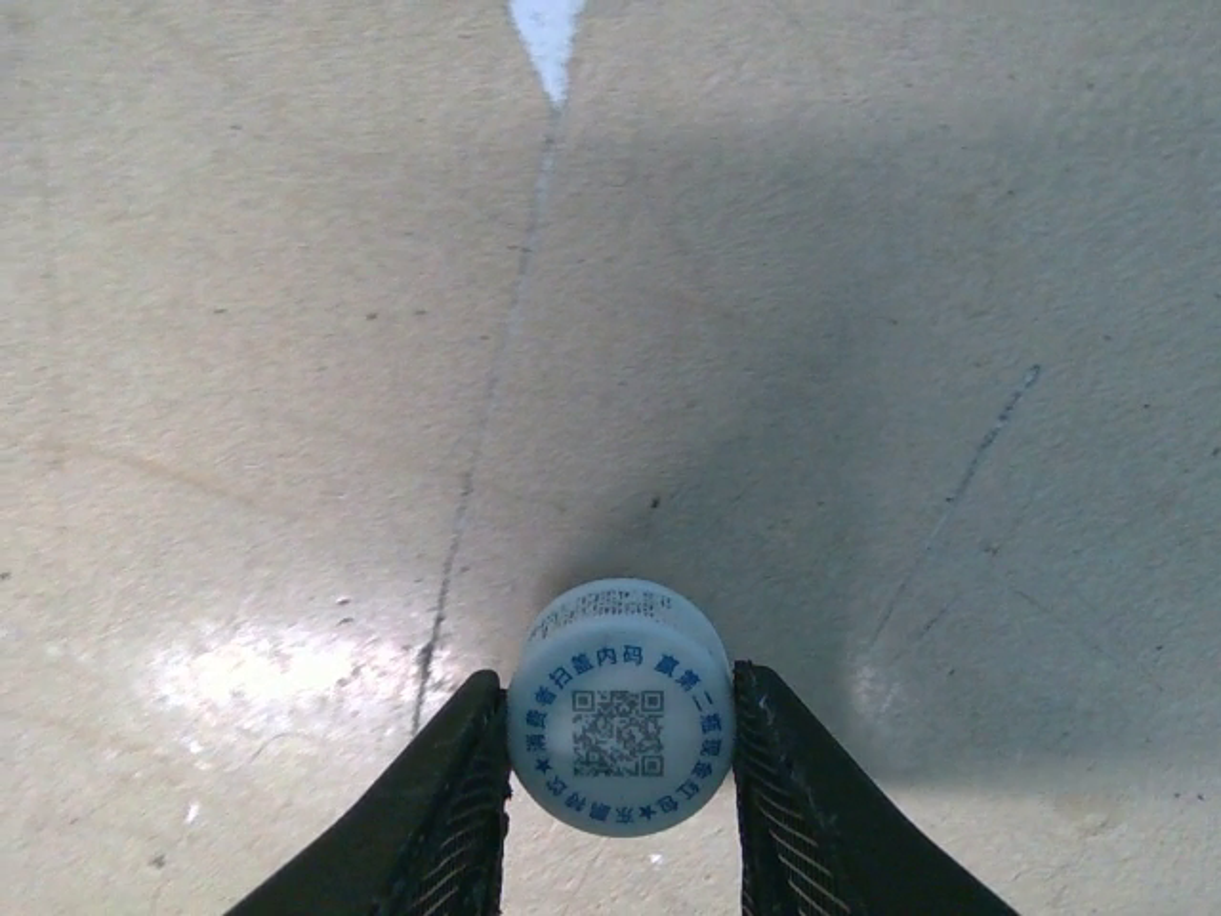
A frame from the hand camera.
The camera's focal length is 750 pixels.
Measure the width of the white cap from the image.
2.7 cm
